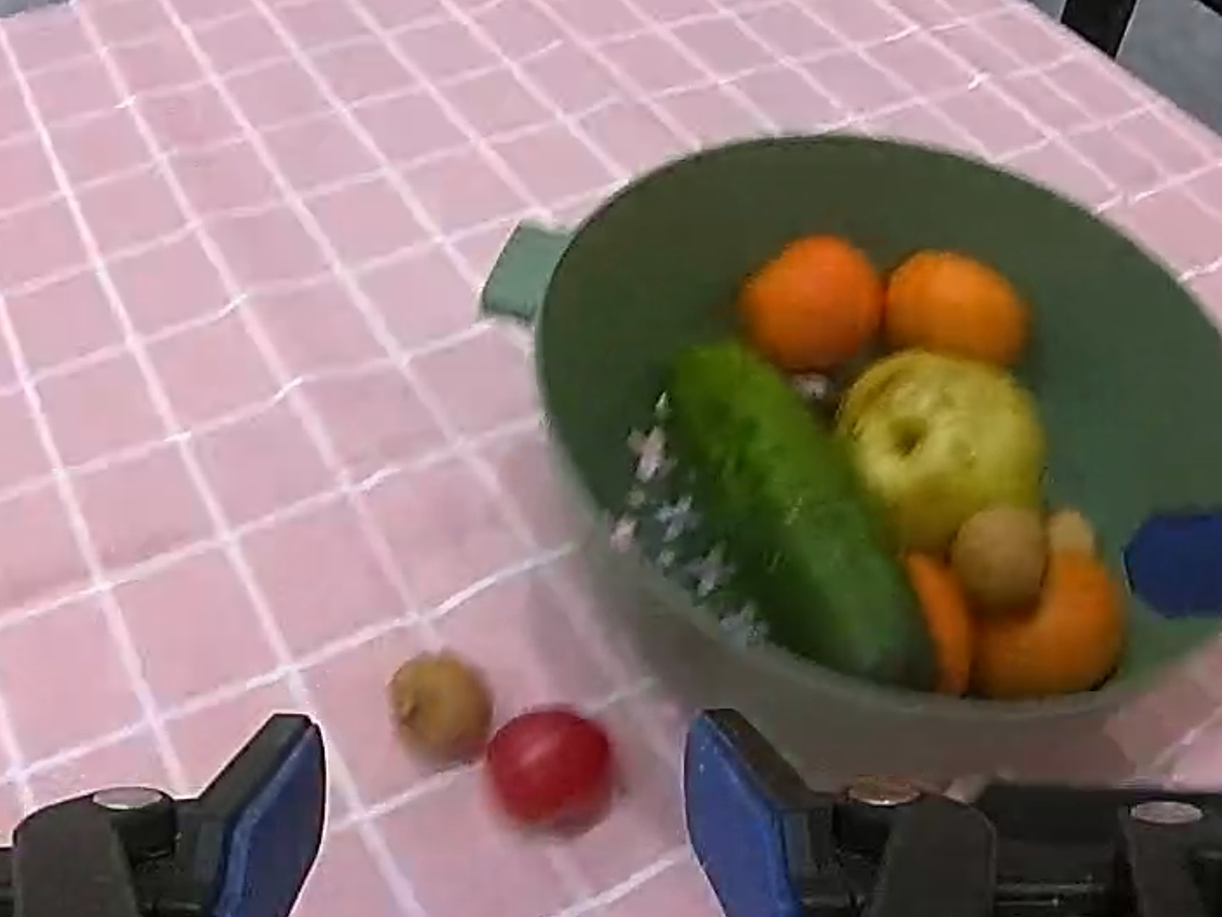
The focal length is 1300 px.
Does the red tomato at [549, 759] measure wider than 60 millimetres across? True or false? false
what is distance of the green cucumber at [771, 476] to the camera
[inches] 12.1 inches
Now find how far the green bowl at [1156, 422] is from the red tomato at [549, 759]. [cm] 20.2 centimetres
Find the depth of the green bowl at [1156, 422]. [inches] 13.6 inches
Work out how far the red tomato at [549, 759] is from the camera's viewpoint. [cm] 30.5 centimetres
